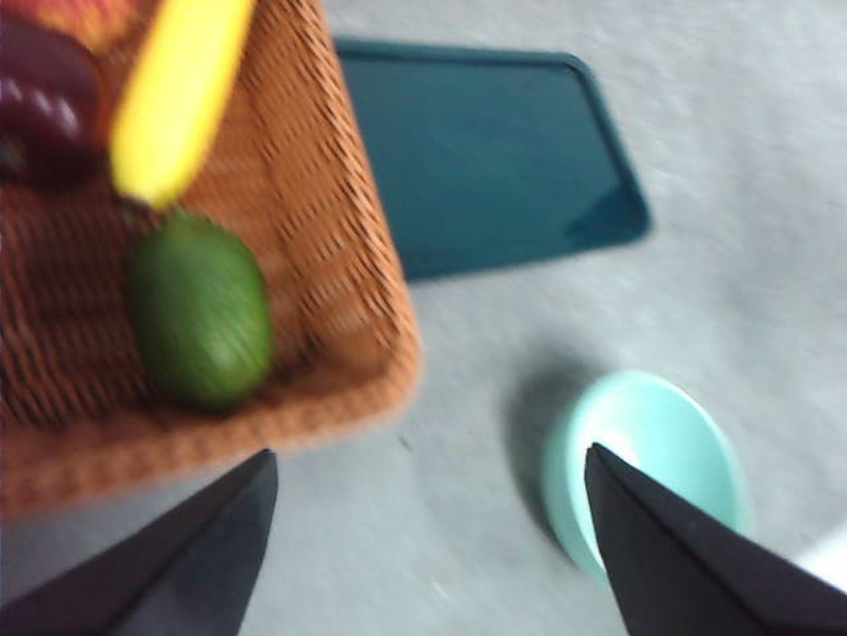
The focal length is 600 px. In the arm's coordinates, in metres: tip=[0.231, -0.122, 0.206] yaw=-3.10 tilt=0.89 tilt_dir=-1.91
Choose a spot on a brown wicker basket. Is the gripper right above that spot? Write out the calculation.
Brown wicker basket: pixel (338, 272)
Where the gripper would land: (266, 543)
Offset right in the picture ≈ 0.012 m
Offset up in the picture ≈ 0.120 m
Picture right, in the arm's axes = (cos(yaw), sin(yaw)) = (cos(-3.10), sin(-3.10)) = (-0.999, -0.042)
Picture up, in the arm's axes = (-sin(yaw), cos(yaw)) = (0.042, -0.999)
Move = offset right × picture right + offset up × picture up = 0.012 × (-0.999, -0.042) + 0.120 × (0.042, -0.999) = (-0.007, -0.120) m
New position = tip + move = (0.231, -0.122) + (-0.007, -0.120) = (0.224, -0.242) m
Distance to move = √((-0.007)² + (-0.120)²) = 0.120 m
Lined up (within 0.02 m)? 0.120 ≥ 0.02, so no
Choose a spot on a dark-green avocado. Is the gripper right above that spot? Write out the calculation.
Dark-green avocado: pixel (201, 310)
Where the gripper would land: (266, 543)
Offset right in the picture ≈ -0.046 m
Offset up in the picture ≈ 0.078 m
Picture right, in the arm's axes = (cos(yaw), sin(yaw)) = (cos(-3.10), sin(-3.10)) = (-0.999, -0.042)
Picture up, in the arm's axes = (-sin(yaw), cos(yaw)) = (0.042, -0.999)
Move = offset right × picture right + offset up × picture up = -0.046 × (-0.999, -0.042) + 0.078 × (0.042, -0.999) = (0.049, -0.076) m
New position = tip + move = (0.231, -0.122) + (0.049, -0.076) = (0.280, -0.198) m
Distance to move = √(0.049² + (-0.076)²) = 0.090 m
Lined up (within 0.02 m)? 0.090 ≥ 0.02, so no
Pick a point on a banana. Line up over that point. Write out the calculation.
Banana: pixel (176, 94)
Where the gripper would land: (266, 543)
Offset right in the picture ≈ -0.072 m
Offset up in the picture ≈ 0.182 m
Picture right, in the arm's axes = (cos(yaw), sin(yaw)) = (cos(-3.10), sin(-3.10)) = (-0.999, -0.042)
Picture up, in the arm's axes = (-sin(yaw), cos(yaw)) = (0.042, -0.999)
Move = offset right × picture right + offset up × picture up = -0.072 × (-0.999, -0.042) + 0.182 × (0.042, -0.999) = (0.080, -0.179) m
New position = tip + move = (0.231, -0.122) + (0.080, -0.179) = (0.311, -0.301) m
Distance to move = √(0.080² + (-0.179)²) = 0.196 m
Lined up before moving (within 0.02 m)? 0.196 ≥ 0.02, so no
